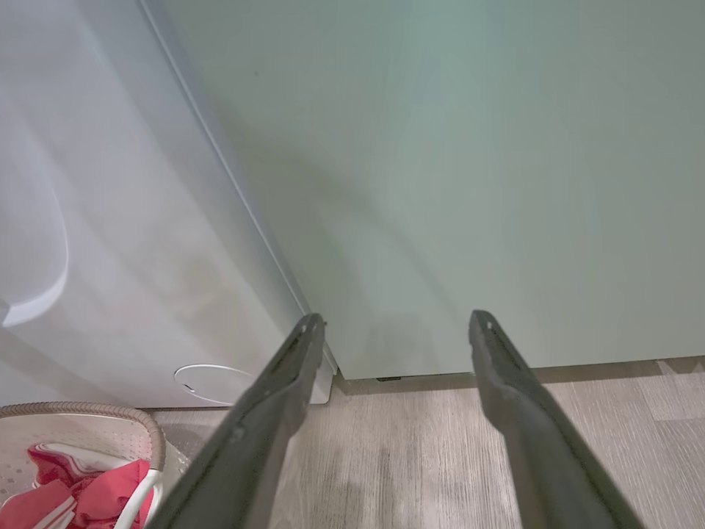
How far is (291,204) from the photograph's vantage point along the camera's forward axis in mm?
240

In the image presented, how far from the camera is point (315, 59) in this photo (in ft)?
0.574

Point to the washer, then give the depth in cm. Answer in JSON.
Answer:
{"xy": [106, 242], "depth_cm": 27.5}

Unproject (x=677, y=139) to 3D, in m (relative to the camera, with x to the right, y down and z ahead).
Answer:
(0.185, -0.072, 0.182)

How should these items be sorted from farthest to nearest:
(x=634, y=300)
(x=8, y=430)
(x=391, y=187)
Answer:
(x=8, y=430) > (x=634, y=300) > (x=391, y=187)

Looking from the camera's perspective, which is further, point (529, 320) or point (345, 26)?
point (529, 320)

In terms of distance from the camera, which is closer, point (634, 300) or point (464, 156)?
point (464, 156)

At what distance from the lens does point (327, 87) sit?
0.184m

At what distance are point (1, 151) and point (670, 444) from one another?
2.190 ft

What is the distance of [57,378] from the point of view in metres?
0.471

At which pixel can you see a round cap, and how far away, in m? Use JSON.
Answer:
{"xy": [213, 382], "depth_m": 0.441}

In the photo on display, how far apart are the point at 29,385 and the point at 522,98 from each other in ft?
2.132

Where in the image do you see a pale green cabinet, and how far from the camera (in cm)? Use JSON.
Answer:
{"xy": [511, 183], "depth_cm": 21.4}

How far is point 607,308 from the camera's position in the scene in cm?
29.5

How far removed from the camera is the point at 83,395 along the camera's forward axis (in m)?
0.506

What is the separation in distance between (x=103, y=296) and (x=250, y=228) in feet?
0.521

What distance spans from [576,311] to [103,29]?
37.3 cm

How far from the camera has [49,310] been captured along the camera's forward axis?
1.161 feet

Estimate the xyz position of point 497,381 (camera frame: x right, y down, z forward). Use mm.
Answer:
(32, 26, 77)

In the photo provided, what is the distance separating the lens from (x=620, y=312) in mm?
297
